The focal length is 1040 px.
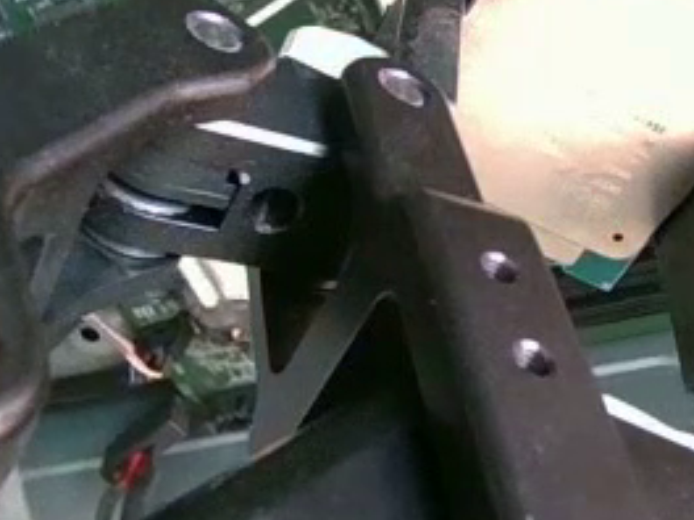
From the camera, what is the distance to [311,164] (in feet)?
0.357

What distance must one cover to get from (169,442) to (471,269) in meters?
0.211

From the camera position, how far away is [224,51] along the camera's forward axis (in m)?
0.103

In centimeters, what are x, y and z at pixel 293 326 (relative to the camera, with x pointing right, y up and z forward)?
(-0.6, -0.7, 11.6)

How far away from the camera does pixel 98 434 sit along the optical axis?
1.012ft

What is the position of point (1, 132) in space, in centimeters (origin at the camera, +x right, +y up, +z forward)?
(-2.6, 1.0, 8.4)

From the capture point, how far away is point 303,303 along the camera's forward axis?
0.116m

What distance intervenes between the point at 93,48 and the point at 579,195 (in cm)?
7.5

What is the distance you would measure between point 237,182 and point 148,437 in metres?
0.183

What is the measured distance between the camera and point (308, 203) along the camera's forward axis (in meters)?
0.111

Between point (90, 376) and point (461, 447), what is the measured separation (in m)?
0.258

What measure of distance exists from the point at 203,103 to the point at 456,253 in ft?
0.101

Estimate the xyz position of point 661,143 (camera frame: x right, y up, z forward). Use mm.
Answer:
(44, 16, 141)

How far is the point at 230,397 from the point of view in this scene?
28.7cm

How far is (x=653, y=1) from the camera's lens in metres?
0.132

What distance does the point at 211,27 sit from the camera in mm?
105

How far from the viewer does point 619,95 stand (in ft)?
0.453
